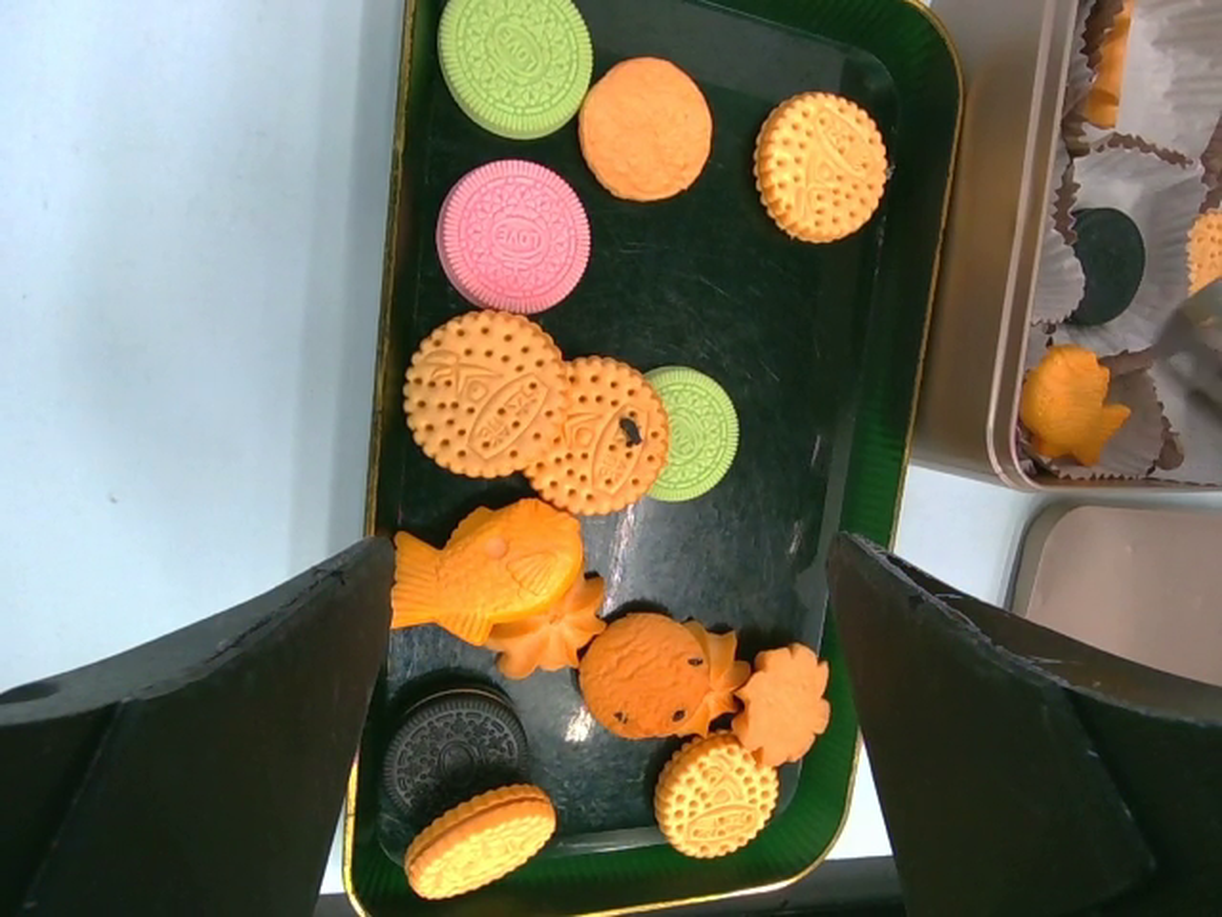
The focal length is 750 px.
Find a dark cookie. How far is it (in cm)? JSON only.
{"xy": [1106, 262], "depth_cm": 29.4}
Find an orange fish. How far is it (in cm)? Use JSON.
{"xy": [482, 570], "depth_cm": 21.7}
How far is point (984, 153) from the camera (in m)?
0.243
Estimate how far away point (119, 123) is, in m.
0.192
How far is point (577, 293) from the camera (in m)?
0.237
